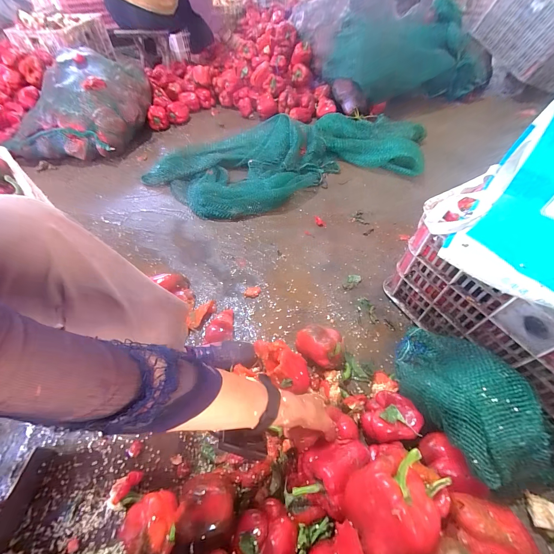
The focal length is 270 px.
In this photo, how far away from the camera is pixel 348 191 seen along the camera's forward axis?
0.98 m

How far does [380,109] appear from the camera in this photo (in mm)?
1324

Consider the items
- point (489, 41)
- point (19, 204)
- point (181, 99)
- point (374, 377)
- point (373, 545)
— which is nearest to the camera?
point (19, 204)

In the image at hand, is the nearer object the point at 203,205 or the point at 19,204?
the point at 19,204

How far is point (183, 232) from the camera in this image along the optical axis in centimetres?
85.9

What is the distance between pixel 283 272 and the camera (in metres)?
0.77

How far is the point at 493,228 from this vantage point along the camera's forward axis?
15.55 inches

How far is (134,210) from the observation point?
939 mm

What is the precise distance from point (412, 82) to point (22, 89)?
69.31 inches

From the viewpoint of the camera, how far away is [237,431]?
1.157ft

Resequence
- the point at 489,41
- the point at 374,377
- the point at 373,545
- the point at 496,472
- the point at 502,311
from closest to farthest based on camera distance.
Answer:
the point at 373,545, the point at 496,472, the point at 502,311, the point at 374,377, the point at 489,41

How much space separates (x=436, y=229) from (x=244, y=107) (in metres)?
1.26

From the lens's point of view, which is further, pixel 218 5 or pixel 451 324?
pixel 218 5

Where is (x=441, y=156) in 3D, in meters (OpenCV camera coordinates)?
(0.833, -0.611, 1.347)

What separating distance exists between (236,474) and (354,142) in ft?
3.90

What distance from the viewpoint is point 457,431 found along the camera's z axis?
399 millimetres

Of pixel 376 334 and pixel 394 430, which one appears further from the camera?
pixel 376 334

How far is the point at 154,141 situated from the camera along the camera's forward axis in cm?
117.3

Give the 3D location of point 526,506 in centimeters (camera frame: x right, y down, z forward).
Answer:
(42.0, 38.7, 44.7)

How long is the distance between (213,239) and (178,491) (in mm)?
622

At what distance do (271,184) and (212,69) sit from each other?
1116mm

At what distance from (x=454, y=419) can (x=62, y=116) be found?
1.53 meters

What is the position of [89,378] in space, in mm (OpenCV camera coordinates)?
(-140, 76, 198)
